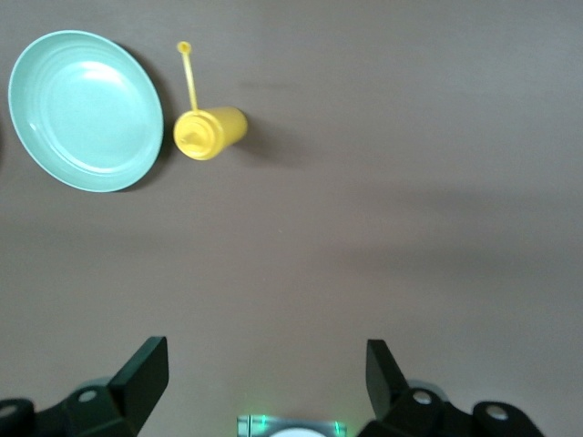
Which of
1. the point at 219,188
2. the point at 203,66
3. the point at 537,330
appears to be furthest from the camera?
the point at 537,330

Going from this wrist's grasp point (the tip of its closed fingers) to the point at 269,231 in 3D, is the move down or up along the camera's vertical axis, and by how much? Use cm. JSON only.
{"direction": "up", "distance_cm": 4.3}

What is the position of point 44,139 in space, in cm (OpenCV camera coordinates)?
(-33.8, -10.9, 47.3)

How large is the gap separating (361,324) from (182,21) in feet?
1.62

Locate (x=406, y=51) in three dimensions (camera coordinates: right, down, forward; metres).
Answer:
(0.138, -0.207, 0.429)

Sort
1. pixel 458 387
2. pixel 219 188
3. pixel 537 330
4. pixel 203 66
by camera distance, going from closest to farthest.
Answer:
pixel 203 66 → pixel 219 188 → pixel 537 330 → pixel 458 387

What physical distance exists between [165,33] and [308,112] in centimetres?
20.3

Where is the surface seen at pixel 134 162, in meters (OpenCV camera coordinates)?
(-0.217, -0.079, 0.478)

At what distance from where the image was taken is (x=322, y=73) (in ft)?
1.45

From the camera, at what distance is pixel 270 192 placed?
495 mm

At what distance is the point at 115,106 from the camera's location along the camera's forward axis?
0.46 meters

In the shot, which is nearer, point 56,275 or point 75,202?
point 75,202

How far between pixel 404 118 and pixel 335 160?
0.10m

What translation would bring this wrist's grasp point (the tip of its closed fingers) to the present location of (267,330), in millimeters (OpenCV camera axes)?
(-32, 120, 407)

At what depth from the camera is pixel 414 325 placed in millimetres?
556

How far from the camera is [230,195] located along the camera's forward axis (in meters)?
0.50

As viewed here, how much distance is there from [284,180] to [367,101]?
0.15 metres

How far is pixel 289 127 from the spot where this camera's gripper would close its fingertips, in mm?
351

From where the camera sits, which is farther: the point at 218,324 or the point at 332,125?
the point at 218,324

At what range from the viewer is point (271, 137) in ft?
1.54

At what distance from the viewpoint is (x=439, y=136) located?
0.46m

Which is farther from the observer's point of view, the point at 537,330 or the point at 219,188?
the point at 537,330

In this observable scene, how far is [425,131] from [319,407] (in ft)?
1.61

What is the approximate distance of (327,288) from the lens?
0.54m

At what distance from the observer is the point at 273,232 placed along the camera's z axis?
51.5cm

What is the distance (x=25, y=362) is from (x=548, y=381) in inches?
35.29

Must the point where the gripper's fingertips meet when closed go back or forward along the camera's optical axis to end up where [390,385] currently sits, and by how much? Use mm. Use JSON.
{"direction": "back", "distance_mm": 49}
